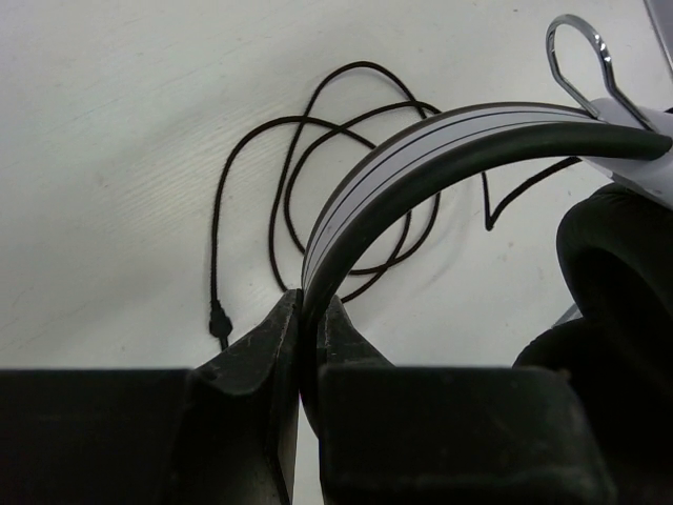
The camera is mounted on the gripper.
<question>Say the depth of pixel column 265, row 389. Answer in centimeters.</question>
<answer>6.6</answer>
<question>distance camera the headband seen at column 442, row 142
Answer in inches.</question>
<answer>4.5</answer>
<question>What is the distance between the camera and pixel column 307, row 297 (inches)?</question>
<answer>4.6</answer>
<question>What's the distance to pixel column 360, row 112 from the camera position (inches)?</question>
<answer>13.8</answer>
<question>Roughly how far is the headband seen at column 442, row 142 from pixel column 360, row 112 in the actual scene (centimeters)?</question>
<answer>25.3</answer>
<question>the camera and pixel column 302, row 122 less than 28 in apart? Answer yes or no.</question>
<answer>yes</answer>
